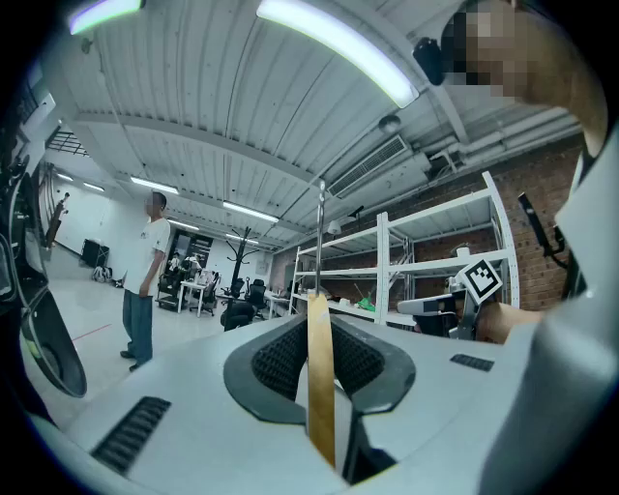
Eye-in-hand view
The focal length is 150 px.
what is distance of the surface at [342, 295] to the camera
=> 8.1ft.
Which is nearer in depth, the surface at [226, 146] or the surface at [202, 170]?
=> The surface at [226, 146].
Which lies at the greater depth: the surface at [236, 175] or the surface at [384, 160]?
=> The surface at [236, 175].
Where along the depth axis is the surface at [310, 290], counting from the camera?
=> 8.7ft.
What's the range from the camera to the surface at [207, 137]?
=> 4.6ft.
